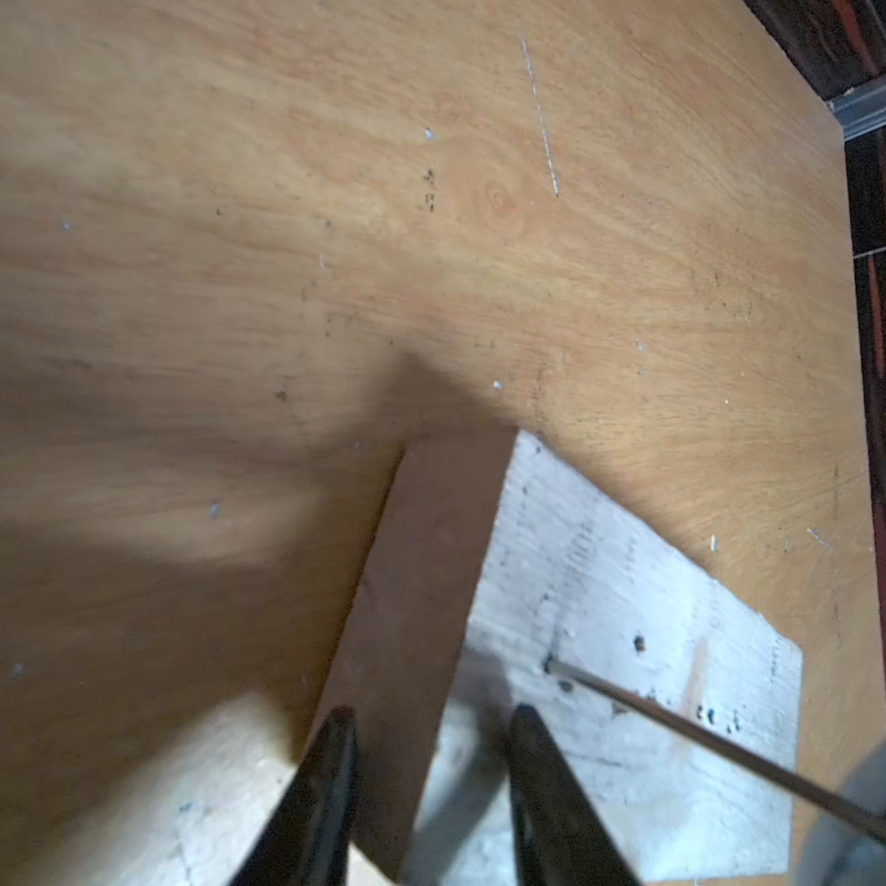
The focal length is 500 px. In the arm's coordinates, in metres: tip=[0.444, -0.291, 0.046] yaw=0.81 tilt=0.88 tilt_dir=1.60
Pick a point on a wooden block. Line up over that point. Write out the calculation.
Wooden block: at (516, 570)
Spot straight below the gripper: (421, 727)
Error right in the image ≈ 0.017 m
Error up in the image ≈ 0.027 m
Image right, in the arm's axes = (cos(yaw), sin(yaw)) = (cos(0.81), sin(0.81)) = (0.689, 0.724)
Image up, in the arm's axes = (-sin(yaw), cos(yaw)) = (-0.724, 0.689)
Move = error right · image right + error up · image up = 0.017 · (0.689, 0.724) + 0.027 · (-0.724, 0.689) = (-0.008, 0.031) m
New position = tip + move = (0.444, -0.291) + (-0.008, 0.031) = (0.436, -0.260) m
Distance to move = √((-0.008)² + 0.031²) = 0.032 m
Lined up before moving (within 0.02 m)? 0.032 ≥ 0.02, so no
